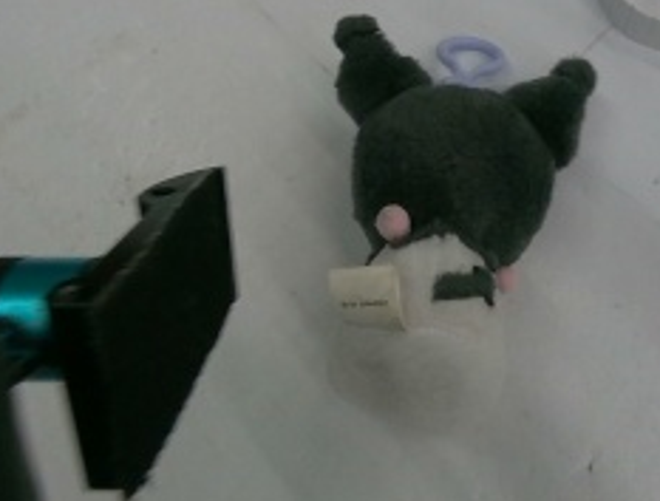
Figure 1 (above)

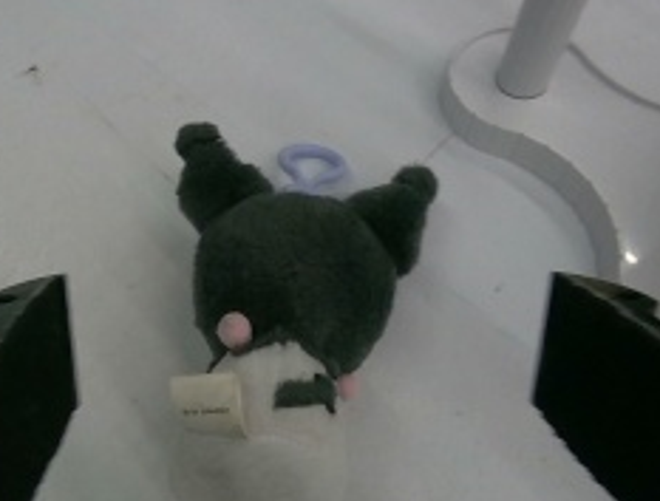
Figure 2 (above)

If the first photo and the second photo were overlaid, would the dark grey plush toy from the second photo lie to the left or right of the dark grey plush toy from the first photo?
left
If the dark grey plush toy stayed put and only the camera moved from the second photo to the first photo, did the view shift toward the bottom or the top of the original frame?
the bottom
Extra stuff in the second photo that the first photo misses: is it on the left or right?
right
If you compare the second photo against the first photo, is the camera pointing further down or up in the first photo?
down
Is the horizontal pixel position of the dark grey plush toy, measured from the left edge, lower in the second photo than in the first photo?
yes
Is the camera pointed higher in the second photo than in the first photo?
yes
